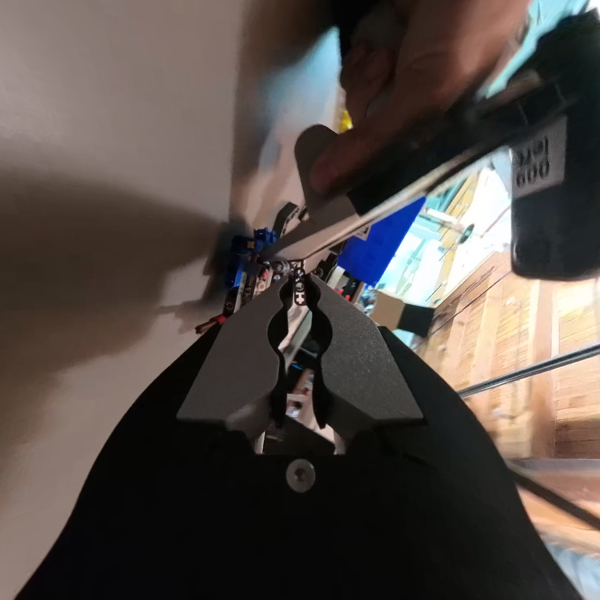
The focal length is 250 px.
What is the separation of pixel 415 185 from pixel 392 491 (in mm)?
116

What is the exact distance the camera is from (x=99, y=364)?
10.7 centimetres

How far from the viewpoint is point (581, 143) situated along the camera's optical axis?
0.116 m

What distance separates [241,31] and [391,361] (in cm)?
13.1

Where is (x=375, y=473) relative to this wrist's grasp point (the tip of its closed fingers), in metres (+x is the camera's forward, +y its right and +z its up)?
(-0.103, 0.015, -0.049)

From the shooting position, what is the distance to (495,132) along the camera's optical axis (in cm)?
10.3

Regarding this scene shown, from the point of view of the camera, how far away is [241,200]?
0.474ft

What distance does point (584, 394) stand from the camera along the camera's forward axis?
2813mm

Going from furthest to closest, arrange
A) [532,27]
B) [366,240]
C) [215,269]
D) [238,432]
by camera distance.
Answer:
[532,27] > [366,240] > [215,269] > [238,432]

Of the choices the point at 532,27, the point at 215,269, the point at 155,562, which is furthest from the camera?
the point at 532,27

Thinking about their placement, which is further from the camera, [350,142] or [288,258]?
[288,258]

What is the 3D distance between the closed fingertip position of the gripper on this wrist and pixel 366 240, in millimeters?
354

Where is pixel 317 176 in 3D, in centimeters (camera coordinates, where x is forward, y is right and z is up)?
(13.1, 0.9, 6.4)

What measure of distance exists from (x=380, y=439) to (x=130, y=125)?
11.3cm

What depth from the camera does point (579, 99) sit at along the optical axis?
0.373ft

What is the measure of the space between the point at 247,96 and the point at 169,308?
0.107 metres

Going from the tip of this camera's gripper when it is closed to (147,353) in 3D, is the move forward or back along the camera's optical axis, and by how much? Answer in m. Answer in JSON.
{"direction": "back", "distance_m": 0.020}

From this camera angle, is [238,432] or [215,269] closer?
[238,432]

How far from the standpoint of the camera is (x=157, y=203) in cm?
9.7

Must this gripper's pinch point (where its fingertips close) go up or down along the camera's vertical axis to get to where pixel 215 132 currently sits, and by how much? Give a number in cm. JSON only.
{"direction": "up", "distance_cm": 5.6}

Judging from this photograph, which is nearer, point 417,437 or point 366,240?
point 417,437

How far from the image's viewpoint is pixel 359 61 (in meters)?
0.132

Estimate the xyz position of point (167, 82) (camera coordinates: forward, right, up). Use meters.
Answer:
(0.080, -0.042, 0.069)

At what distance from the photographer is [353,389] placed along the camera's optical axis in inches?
2.79

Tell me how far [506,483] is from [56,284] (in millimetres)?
129

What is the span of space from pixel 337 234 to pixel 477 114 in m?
0.076

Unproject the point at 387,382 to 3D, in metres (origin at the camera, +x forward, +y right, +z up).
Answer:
(0.073, 0.025, -0.024)
